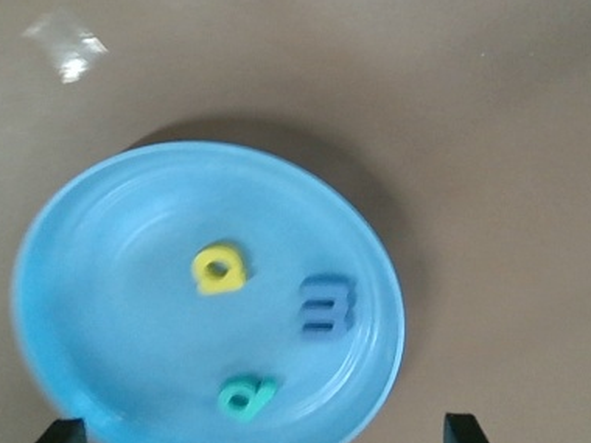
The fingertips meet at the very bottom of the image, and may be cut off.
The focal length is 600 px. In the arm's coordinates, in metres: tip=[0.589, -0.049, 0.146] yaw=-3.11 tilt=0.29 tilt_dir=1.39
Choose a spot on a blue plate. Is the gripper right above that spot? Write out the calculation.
Blue plate: pixel (137, 355)
Going straight down, the gripper lands at: (303, 218)
Error right in the image ≈ -0.094 m
Error up in the image ≈ -0.083 m
Image right, in the arm's axes = (cos(yaw), sin(yaw)) = (cos(-3.11), sin(-3.11)) = (-1.000, -0.032)
Image up, in the arm's axes = (-sin(yaw), cos(yaw)) = (0.032, -1.000)
Move = error right * image right + error up * image up = -0.094 * (-1.000, -0.032) + (-0.083) * (0.032, -1.000) = (0.091, 0.086) m
New position = tip + move = (0.589, -0.049) + (0.091, 0.086) = (0.680, 0.037) m
Distance to move = sqrt(0.091^2 + 0.086^2) = 0.125 m
Lined up (within 0.02 m)? 0.125 >= 0.02, so no
